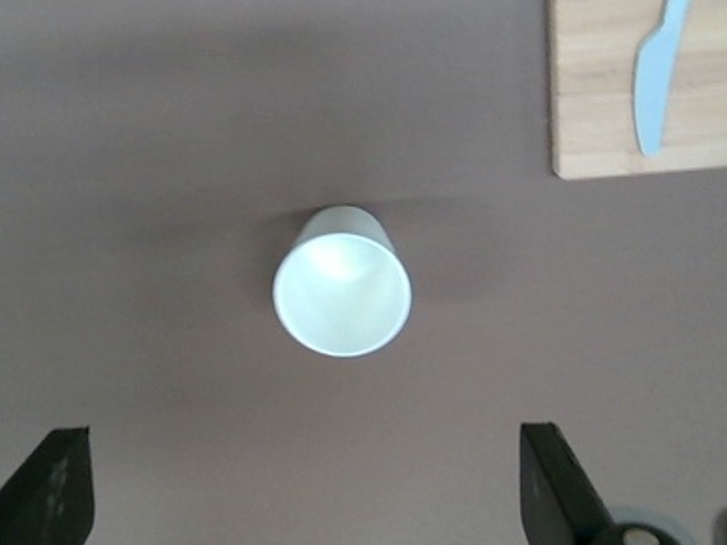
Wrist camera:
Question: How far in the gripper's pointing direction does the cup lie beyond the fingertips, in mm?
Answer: 314

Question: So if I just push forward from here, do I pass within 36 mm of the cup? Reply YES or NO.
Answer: NO

